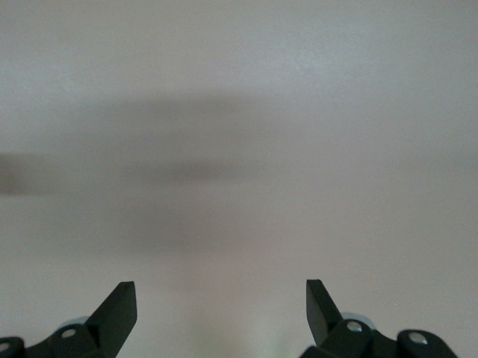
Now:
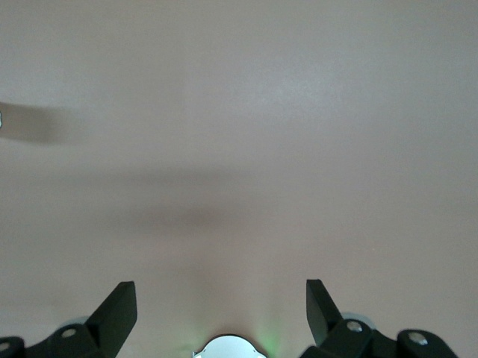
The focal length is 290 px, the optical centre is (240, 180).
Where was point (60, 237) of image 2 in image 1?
[40, 292]
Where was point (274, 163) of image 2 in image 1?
[281, 216]
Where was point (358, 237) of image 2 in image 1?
[379, 294]
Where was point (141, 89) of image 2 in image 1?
[115, 132]
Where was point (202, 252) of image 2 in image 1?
[200, 308]
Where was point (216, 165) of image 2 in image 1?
[212, 218]
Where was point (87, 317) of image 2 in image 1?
on the gripper
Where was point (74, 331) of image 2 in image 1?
on the gripper
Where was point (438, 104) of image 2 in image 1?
out of view
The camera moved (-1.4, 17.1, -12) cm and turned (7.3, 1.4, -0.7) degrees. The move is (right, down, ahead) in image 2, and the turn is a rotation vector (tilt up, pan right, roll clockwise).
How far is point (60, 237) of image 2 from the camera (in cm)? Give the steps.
Match in image 1: (40, 292)
Lens distortion: small
Without the rotation = (40, 292) rotated by (-7.3, -1.4, 0.7) degrees = (15, 337)
Shift in y = 337 − 237 = 100 px
Pixels from centre = 337 − 180 = 157 px
Depth = (focal length × move down − pixels from centre × move ahead) / shift = (290 × 17.1 − 157 × (-12)) / 100 = (4959 − (-1884)) / 100 = 6843 / 100 = 68.4 cm
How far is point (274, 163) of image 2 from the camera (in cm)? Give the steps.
Match in image 1: (281, 216)
Lens distortion: small
Without the rotation = (281, 216) rotated by (-7.3, -1.4, 0.7) degrees = (274, 255)
Shift in y = 255 − 163 = 92 px
Pixels from centre = 255 − 180 = 75 px
Depth = (focal length × move down − pixels from centre × move ahead) / shift = (290 × 17.1 − 75 × (-12)) / 92 = (4959 − (-900)) / 92 = 5859 / 92 = 63.7 cm
